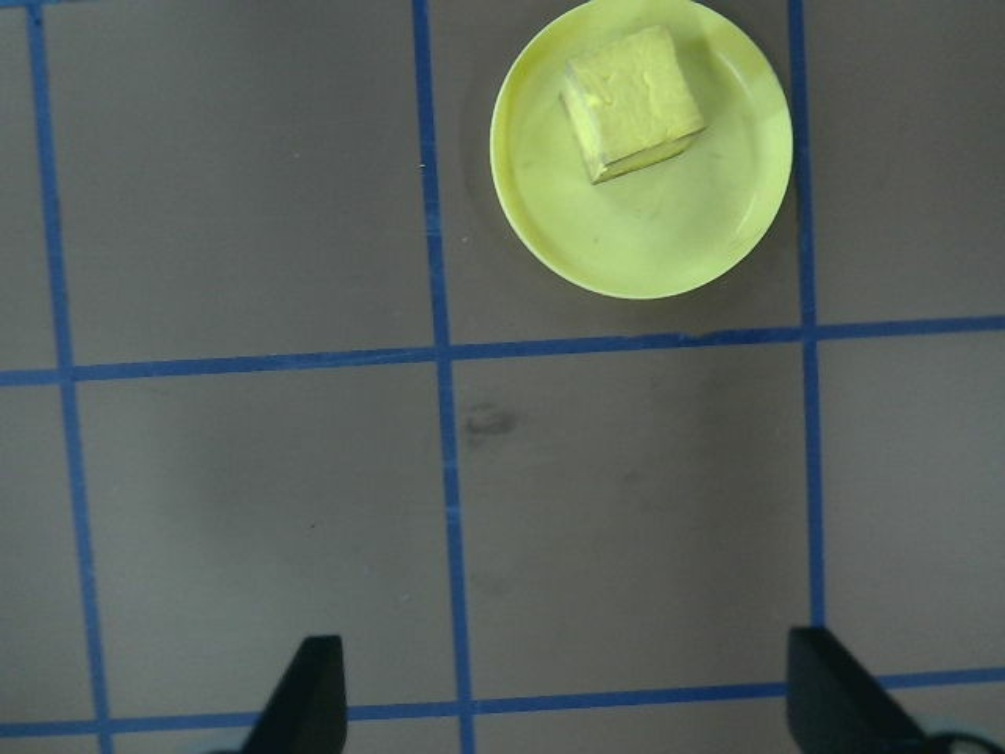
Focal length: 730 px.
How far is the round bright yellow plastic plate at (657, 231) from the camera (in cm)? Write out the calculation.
Real size ≈ 18.3 cm
Edge pixels: (490, 149), (790, 149)
Size in the image = 790 - 490 = 300 px
Depth = focal length · real size / size in the image = 730 · 18.3 / 300 = 44.5 cm
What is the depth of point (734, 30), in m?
0.436
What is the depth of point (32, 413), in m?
0.470
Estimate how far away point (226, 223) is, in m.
0.461
